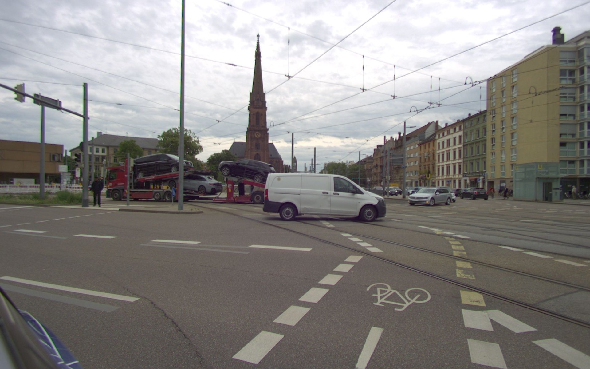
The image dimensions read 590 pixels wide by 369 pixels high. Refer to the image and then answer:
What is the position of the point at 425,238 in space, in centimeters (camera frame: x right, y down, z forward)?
(359, 142, 817)

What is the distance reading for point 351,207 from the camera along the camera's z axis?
12.2m

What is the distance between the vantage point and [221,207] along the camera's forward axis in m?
20.2

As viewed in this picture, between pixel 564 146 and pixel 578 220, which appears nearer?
pixel 578 220

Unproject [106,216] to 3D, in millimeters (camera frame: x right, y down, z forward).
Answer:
(-8544, 1470, 14221)

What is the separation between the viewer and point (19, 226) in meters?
11.1

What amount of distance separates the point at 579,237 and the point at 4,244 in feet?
49.8

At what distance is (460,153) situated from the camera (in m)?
72.7

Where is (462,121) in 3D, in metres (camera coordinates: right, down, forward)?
(39.86, -13.85, 71.05)

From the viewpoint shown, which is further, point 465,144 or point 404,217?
point 465,144

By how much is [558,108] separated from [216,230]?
57606 millimetres

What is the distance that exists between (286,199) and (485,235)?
6.59m

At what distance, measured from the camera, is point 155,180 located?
25.4 meters

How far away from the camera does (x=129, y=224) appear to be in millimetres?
11356

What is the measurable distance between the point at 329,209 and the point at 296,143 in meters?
24.5

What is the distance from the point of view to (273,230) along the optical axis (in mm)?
9575

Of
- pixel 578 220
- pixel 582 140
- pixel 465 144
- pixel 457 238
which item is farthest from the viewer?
pixel 465 144

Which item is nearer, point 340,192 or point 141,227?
point 141,227

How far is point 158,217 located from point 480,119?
69.6m

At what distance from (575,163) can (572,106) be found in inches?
326

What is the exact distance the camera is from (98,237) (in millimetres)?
8745

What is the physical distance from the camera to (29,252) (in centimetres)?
681

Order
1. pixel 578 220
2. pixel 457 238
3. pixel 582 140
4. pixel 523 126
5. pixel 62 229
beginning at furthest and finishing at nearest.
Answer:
pixel 523 126, pixel 582 140, pixel 578 220, pixel 62 229, pixel 457 238
